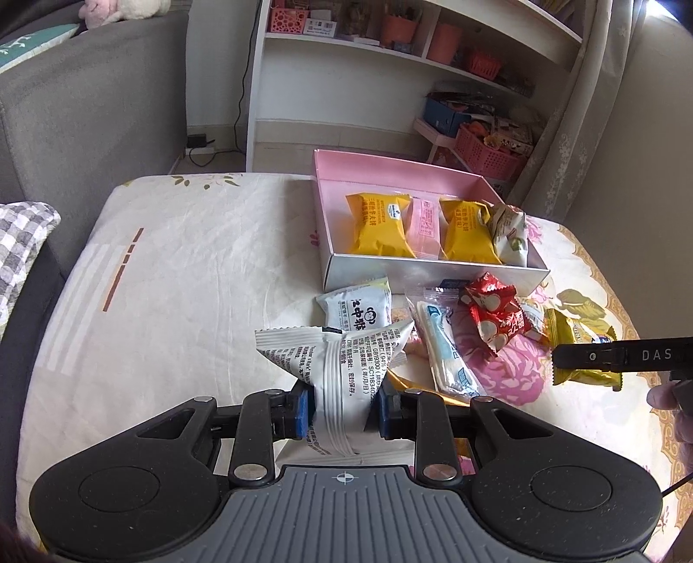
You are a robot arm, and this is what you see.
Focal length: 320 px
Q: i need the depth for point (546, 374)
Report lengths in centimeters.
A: Roughly 28.1 cm from the viewpoint.
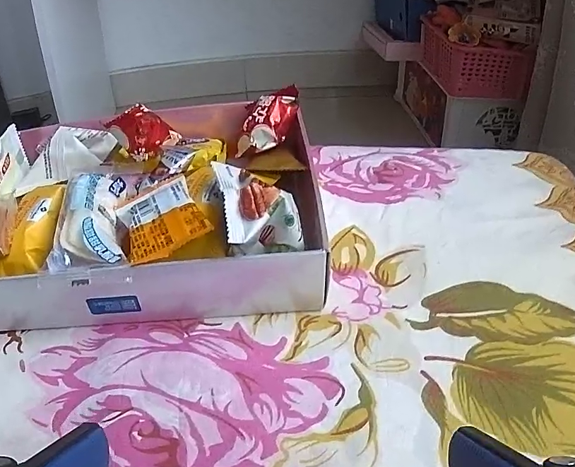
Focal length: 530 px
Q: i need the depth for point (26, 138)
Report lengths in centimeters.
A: Roughly 42.4 cm from the viewpoint.
